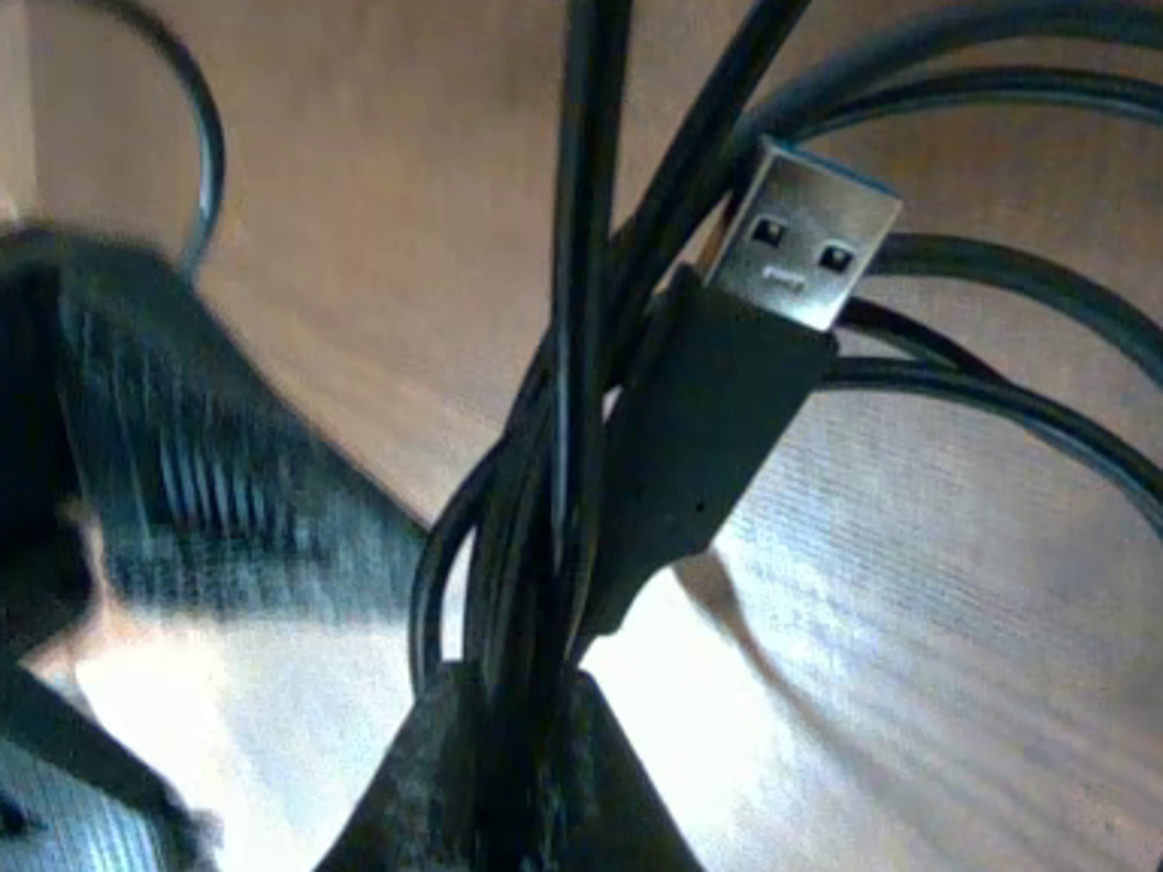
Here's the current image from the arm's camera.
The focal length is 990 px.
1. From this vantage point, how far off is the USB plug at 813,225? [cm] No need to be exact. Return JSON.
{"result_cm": 9}
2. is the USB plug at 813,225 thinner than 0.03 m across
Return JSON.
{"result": true}
